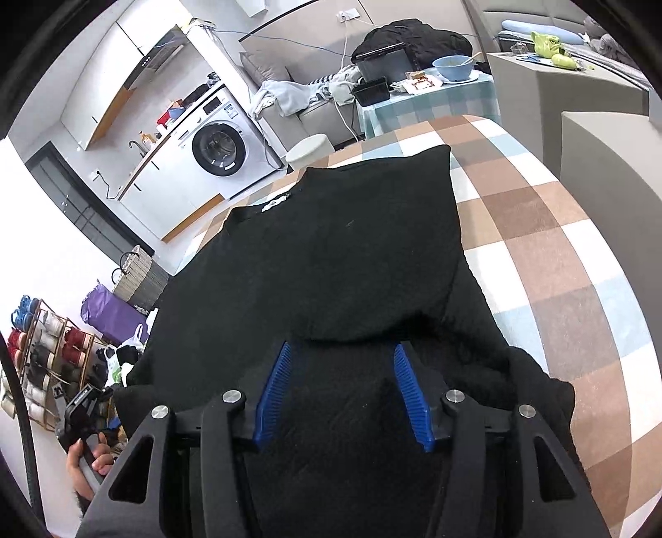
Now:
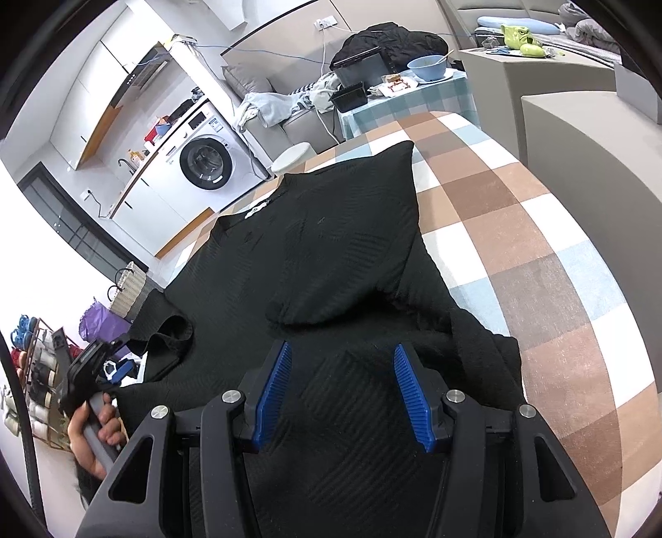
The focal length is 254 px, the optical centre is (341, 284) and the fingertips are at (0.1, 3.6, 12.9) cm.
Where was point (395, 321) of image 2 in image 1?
[437, 349]
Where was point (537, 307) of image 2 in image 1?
[573, 341]
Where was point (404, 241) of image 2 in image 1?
[449, 259]
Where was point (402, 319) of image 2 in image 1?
[445, 348]
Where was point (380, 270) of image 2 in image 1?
[422, 291]
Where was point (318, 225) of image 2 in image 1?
[346, 228]
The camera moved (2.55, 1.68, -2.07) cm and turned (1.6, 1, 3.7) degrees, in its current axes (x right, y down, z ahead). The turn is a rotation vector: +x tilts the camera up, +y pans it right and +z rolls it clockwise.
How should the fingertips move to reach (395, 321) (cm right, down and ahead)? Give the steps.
Match in image 1: (437, 349)
Lens distortion: too large to triangulate
Estimated depth ≈ 19.0 cm
Right of the camera ≈ 4.2 cm
Down from the camera ≈ 2.8 cm
Offset = (right, down, depth) − fingertips = (4.2, 2.8, 19.0) − (0.1, 3.6, 12.9) = (4.1, -0.8, 6.1) cm
If I closed now, would that point be between the fingertips? no
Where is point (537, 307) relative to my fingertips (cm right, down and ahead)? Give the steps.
Match in image 1: (573, 341)
Lens distortion: too large to triangulate
Estimated depth ≈ 14.3 cm
Right of the camera ≈ 14.2 cm
Down from the camera ≈ 1.7 cm
Offset = (right, down, depth) − fingertips = (14.2, 1.7, 14.3) − (0.1, 3.6, 12.9) = (14.1, -1.9, 1.4) cm
If I closed now, would that point be between the fingertips? no
